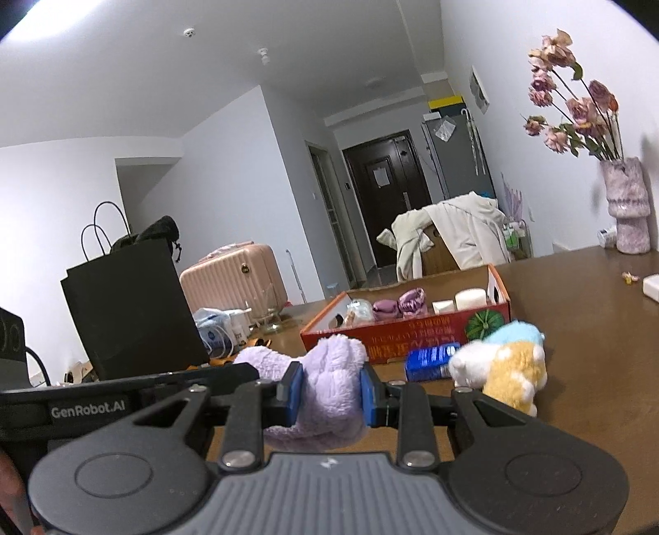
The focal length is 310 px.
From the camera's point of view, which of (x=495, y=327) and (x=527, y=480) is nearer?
(x=527, y=480)

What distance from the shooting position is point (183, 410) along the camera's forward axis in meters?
0.077

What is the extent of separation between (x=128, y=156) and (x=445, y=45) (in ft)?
11.484

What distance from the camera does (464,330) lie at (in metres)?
0.391

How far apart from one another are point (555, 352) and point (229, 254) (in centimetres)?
81.8

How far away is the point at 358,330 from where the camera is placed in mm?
450

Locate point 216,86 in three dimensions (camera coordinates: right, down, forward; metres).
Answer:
(-1.150, -2.107, 2.366)

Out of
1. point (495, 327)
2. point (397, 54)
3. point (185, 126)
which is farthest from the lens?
point (185, 126)

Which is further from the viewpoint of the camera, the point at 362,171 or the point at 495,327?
the point at 362,171

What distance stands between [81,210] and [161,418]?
10.061ft

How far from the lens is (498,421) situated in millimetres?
74

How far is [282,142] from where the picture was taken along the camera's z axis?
2.932m

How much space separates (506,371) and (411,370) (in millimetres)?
142

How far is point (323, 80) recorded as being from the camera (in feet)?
9.775

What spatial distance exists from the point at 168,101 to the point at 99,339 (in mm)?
2978

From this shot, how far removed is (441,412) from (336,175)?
462.9 centimetres

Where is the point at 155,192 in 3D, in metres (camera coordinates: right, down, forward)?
(-2.416, -1.438, 3.529)

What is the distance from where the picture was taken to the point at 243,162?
300.0cm

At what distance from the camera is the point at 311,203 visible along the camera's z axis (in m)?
3.347

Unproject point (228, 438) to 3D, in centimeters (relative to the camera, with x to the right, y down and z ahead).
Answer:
(-2.4, 3.3, 6.3)

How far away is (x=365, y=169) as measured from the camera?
15.379 ft

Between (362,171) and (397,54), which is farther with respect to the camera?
(362,171)

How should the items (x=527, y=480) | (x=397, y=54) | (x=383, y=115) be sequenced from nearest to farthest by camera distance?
1. (x=527, y=480)
2. (x=397, y=54)
3. (x=383, y=115)
